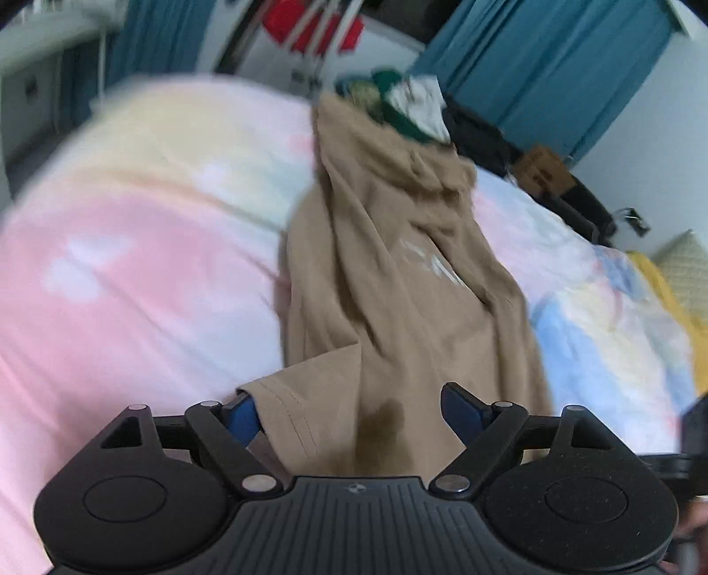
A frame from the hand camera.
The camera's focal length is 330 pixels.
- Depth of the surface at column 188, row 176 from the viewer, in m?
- The surface at column 188, row 176 sits about 0.300 m away.
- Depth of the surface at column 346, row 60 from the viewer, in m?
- The surface at column 346, row 60 sits about 1.341 m away.
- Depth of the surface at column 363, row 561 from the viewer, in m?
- The surface at column 363, row 561 sits about 0.043 m away.
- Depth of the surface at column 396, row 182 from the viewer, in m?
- The surface at column 396, row 182 sits about 0.433 m away.
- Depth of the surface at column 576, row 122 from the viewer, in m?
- The surface at column 576, row 122 sits about 1.392 m away.
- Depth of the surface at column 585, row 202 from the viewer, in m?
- The surface at column 585, row 202 sits about 1.426 m away.
